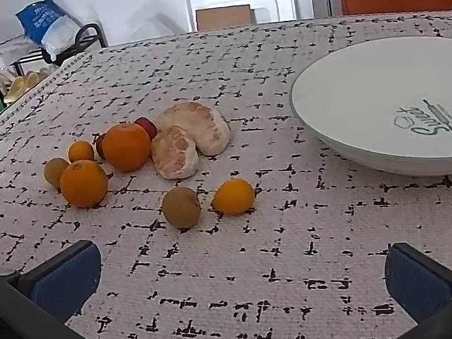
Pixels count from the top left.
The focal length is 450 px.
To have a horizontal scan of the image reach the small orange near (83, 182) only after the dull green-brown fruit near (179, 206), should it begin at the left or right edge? right
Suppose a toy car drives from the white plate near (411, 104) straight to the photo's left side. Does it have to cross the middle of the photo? yes
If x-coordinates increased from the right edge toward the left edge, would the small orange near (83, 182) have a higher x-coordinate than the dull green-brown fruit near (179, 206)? yes
